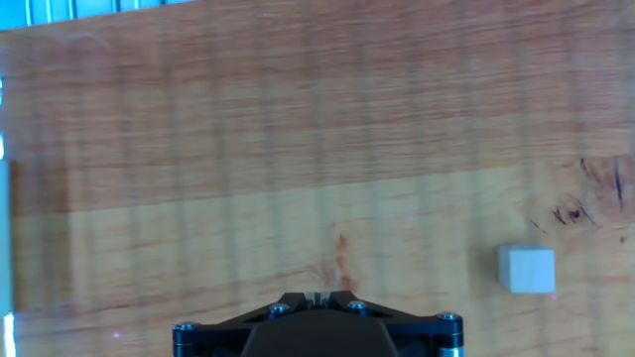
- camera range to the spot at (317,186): 14.0 inches
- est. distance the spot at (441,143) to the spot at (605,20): 6.0 inches
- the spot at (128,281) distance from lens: 14.6 inches
